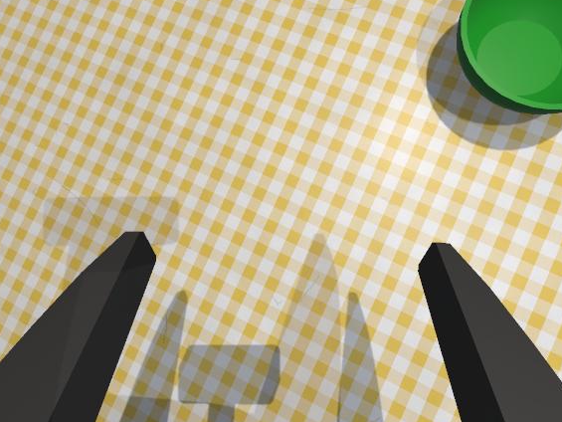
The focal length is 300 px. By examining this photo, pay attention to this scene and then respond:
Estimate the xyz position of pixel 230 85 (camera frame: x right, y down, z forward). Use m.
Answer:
(-0.035, -0.087, 0.210)

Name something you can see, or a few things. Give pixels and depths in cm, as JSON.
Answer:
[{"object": "bowl", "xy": [539, 38], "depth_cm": 17.5}]

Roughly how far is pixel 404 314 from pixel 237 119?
16.5 cm

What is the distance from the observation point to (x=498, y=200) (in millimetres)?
175

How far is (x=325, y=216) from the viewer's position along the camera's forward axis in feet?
0.63

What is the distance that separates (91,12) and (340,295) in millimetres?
276

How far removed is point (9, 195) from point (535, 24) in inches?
14.73

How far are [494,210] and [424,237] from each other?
0.146 ft

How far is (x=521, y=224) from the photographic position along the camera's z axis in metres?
0.17

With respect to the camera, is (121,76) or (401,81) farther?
(121,76)

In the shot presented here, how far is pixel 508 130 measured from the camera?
6.98 inches

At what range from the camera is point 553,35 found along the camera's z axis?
17.4cm

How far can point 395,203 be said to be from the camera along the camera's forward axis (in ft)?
0.61

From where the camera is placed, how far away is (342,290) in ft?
0.61

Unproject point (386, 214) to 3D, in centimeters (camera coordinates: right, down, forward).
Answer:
(6.6, 0.2, 18.5)

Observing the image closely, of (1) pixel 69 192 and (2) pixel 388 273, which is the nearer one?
(2) pixel 388 273

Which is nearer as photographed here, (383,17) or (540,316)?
(540,316)

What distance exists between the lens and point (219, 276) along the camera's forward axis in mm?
200
